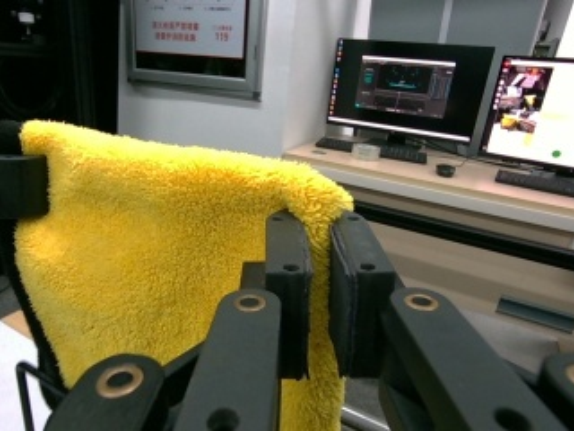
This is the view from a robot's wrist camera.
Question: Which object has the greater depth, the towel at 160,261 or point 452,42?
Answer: point 452,42

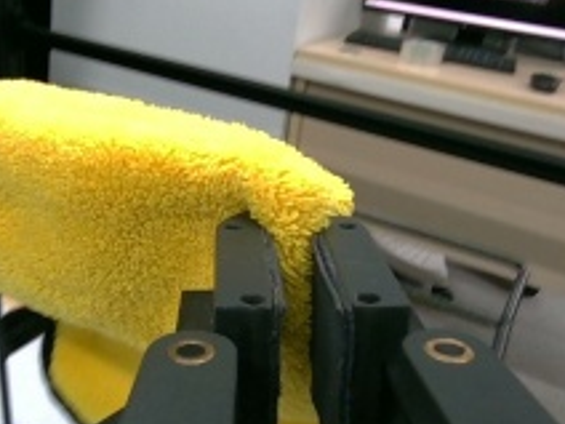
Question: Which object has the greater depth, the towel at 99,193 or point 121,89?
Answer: point 121,89

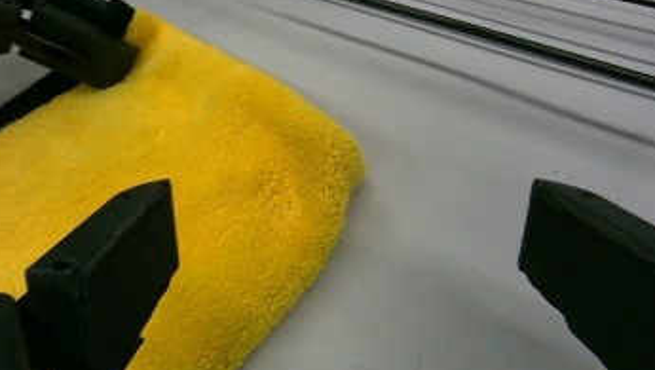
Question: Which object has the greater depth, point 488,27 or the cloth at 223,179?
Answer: point 488,27

